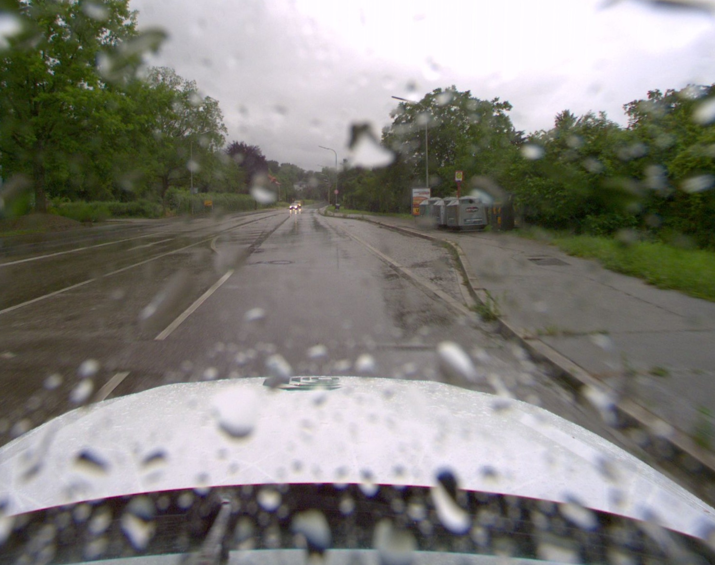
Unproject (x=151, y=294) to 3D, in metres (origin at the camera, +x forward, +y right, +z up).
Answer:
(7.56, -3.47, -0.21)

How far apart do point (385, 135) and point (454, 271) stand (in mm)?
38644

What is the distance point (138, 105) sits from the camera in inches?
900

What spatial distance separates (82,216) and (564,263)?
31.2m

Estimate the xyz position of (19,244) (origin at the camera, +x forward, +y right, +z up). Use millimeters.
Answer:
(14588, -11565, 1176)

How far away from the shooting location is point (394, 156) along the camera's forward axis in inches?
1760

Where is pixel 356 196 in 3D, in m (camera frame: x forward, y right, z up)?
(66.73, -0.41, 12.27)

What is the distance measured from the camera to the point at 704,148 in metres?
14.8

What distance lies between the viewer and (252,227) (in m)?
27.5

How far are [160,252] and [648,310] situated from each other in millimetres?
11971

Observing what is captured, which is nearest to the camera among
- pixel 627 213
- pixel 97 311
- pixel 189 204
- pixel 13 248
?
pixel 97 311

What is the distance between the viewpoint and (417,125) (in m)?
42.3

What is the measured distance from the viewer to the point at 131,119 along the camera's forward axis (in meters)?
22.0

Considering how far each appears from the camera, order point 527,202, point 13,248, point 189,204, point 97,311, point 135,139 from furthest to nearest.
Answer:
1. point 189,204
2. point 135,139
3. point 527,202
4. point 13,248
5. point 97,311

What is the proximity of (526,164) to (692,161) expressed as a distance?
5557 mm

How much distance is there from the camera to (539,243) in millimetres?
15669

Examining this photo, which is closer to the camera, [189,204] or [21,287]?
[21,287]

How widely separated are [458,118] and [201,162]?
3497 cm

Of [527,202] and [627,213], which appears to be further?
[527,202]

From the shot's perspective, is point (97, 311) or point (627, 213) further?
point (627, 213)

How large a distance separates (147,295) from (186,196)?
41886mm

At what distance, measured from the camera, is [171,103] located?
81.6ft

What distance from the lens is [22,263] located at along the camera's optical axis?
10.8 m
